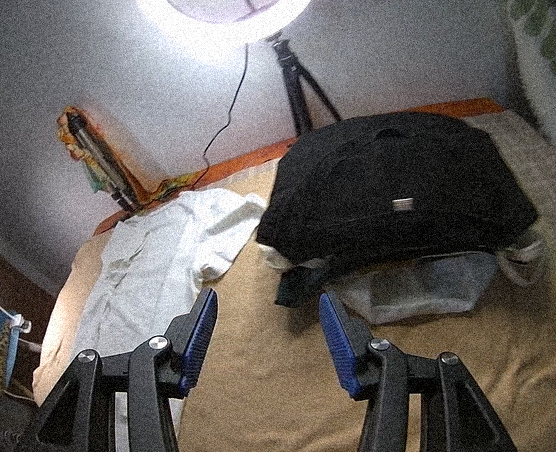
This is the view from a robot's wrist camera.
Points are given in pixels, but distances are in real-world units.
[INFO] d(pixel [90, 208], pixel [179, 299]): 67.4 cm.
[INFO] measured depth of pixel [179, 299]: 30.8 cm.
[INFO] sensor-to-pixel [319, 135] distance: 28.1 cm.
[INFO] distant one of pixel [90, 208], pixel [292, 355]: Pixel [90, 208].
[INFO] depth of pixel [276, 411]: 17.1 cm.
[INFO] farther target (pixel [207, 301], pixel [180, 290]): Pixel [180, 290].
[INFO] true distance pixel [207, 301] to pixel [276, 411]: 14.9 cm.
